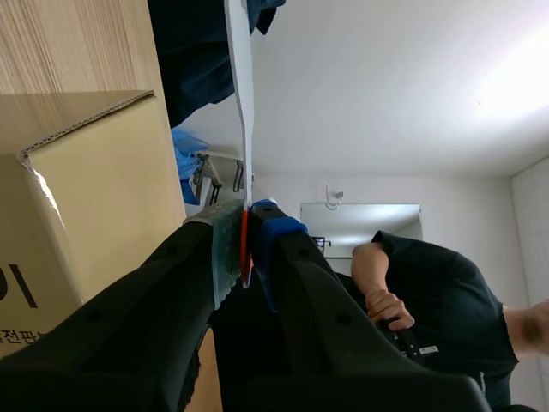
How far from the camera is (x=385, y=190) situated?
98.14 inches

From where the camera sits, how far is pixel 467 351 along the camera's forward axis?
0.767 metres

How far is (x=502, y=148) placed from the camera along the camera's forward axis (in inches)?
77.18

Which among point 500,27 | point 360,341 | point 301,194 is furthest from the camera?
point 301,194

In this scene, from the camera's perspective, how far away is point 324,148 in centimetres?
205.9

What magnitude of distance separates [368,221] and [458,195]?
2.285 feet

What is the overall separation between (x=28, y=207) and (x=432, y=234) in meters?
2.590

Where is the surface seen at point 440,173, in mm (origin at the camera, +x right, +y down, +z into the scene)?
(1145, -216, 2382)

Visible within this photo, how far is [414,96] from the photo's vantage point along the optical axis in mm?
1505

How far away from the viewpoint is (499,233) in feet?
7.689

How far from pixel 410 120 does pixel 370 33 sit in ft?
2.234

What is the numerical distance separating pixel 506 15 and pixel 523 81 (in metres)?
0.421

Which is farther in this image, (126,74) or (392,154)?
(392,154)

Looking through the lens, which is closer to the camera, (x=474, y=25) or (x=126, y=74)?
(x=126, y=74)

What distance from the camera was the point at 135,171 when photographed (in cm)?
15.7

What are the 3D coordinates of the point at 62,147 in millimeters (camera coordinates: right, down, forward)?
(-72, -19, 109)

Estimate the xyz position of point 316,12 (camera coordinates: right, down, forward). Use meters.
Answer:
(0.120, -0.621, 1.079)

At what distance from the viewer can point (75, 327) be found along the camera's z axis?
59 millimetres

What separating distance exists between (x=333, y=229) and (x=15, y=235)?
2981 mm

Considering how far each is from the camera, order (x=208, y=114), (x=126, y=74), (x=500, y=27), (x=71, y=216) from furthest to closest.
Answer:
(x=208, y=114)
(x=500, y=27)
(x=126, y=74)
(x=71, y=216)

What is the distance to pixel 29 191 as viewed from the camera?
0.322ft

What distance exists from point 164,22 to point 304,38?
867 millimetres

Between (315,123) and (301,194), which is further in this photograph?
(301,194)
